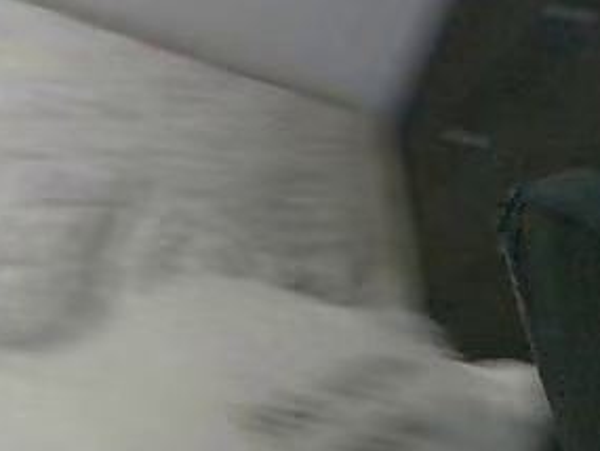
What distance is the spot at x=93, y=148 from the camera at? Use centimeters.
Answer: Maybe 99.4 cm.
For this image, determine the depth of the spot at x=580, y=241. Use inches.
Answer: Roughly 3.7 in.
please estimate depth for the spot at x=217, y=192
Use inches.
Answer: Looks like 39.9 in.
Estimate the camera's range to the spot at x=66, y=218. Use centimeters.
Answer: Roughly 85.1 cm.
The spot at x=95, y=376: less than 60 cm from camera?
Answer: yes
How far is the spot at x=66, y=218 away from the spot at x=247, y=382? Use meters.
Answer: I'd say 0.423 m.
